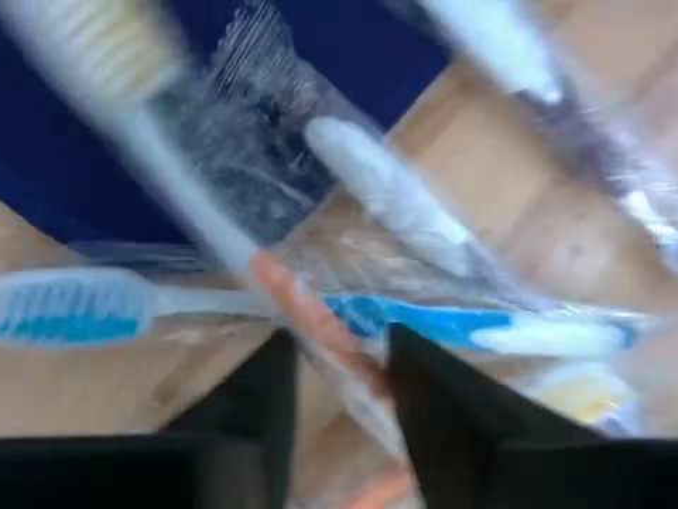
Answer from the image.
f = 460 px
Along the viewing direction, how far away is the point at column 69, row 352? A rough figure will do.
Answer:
About 0.10 m from the camera.
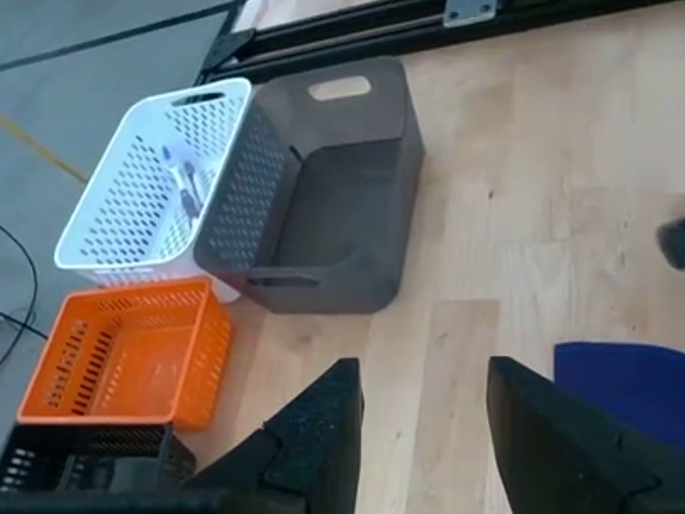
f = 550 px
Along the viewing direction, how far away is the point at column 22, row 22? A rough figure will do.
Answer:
About 3.62 m from the camera.
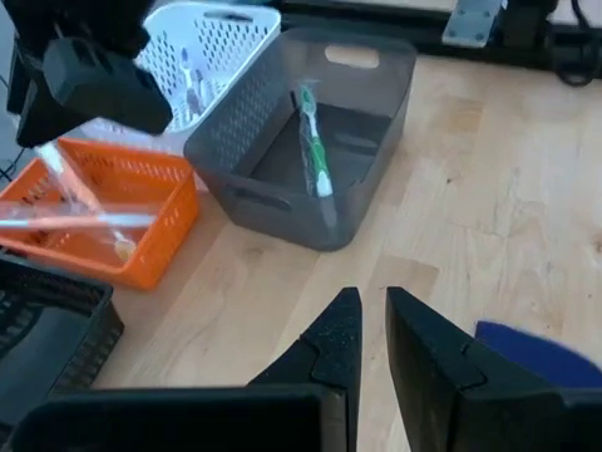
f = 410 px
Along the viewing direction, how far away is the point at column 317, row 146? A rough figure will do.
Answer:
About 0.39 m from the camera.
